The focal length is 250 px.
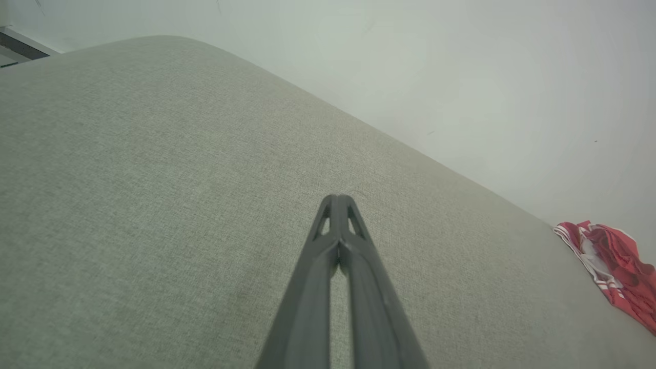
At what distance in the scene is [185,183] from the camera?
19.4cm

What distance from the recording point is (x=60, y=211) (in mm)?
144

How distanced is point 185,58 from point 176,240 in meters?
0.305

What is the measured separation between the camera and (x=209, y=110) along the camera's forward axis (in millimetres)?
267

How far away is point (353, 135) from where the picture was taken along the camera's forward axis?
380 millimetres

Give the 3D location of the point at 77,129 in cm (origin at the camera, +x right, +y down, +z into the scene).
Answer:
(-20.0, -5.3, 18.6)

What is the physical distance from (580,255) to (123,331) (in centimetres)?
72.3

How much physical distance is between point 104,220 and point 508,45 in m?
0.731

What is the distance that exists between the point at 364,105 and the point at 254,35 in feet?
1.002

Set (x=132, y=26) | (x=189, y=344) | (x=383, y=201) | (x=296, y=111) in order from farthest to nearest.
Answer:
(x=132, y=26), (x=296, y=111), (x=383, y=201), (x=189, y=344)

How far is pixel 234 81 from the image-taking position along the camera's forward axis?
344 mm

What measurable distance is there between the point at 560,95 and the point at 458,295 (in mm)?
630

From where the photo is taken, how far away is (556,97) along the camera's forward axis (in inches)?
22.26

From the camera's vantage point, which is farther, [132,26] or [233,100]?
[132,26]

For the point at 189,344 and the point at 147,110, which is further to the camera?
the point at 147,110

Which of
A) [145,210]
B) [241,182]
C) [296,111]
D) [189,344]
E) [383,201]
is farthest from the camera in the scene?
[296,111]

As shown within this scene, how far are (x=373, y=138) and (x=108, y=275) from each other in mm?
368

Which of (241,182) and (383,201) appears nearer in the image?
(241,182)

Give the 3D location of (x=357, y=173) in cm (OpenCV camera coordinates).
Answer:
(3.6, -2.7, 30.2)

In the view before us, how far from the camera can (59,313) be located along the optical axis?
117 mm

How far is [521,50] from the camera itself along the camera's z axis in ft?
1.700

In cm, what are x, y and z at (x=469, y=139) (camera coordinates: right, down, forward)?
(37.8, -15.0, 65.4)

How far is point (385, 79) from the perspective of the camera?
1.932ft
